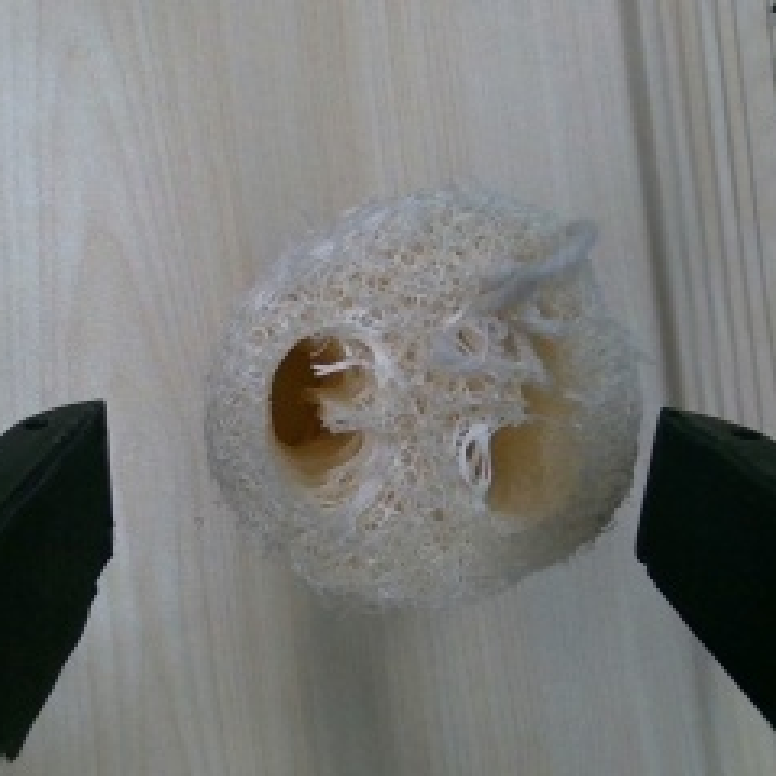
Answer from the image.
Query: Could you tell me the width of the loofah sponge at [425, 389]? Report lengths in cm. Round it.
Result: 6 centimetres
